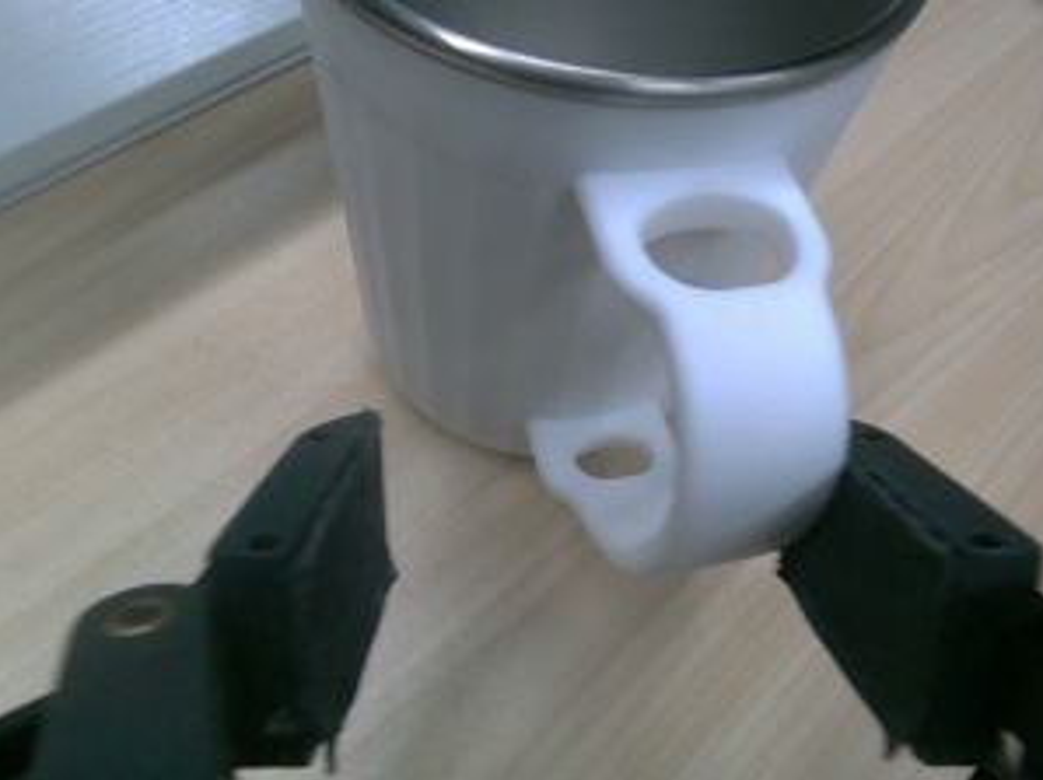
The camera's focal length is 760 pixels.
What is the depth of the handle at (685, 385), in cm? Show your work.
True size ≈ 4.3 cm
Edges: (669, 173), (700, 564)
Apparent size = √((700 - 669)² + (564 - 173)²) = 392 px
Distance = focal length · true size / apparent size = 760 · 4.3 / 392 = 8.3 cm
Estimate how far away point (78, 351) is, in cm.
17.4
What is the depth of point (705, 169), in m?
0.083
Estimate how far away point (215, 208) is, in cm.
19.7
